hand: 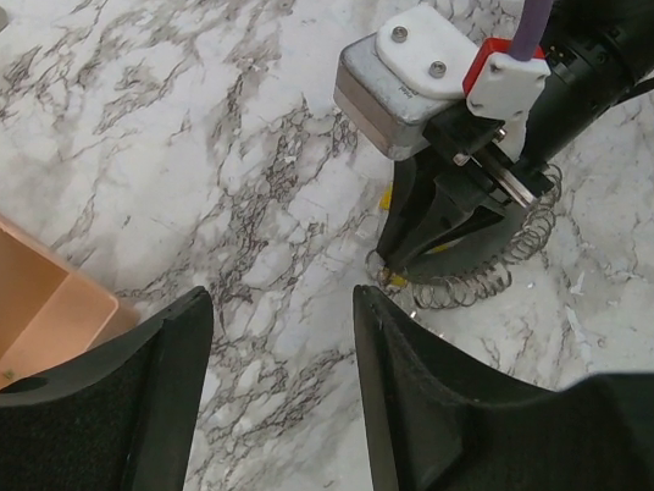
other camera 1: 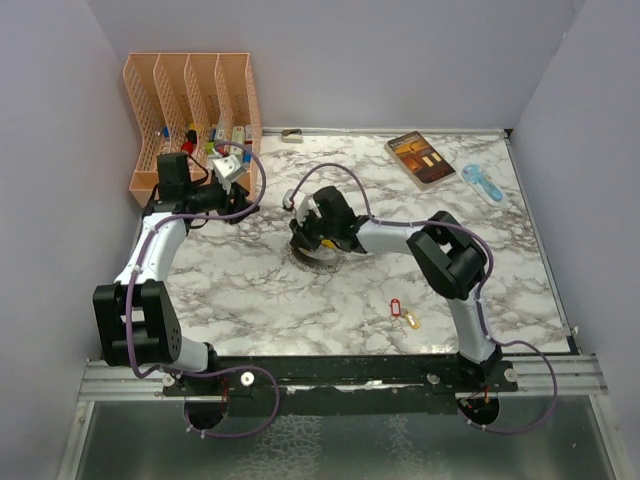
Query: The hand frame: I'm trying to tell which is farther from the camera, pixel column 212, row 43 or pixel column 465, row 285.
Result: pixel column 212, row 43
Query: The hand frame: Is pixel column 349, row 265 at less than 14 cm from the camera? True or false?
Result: false
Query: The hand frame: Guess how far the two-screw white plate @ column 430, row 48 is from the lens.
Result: roughly 16.3 cm
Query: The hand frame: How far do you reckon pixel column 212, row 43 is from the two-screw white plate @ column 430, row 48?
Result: roughly 27.5 cm
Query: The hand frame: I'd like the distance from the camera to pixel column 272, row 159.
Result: roughly 35.6 cm
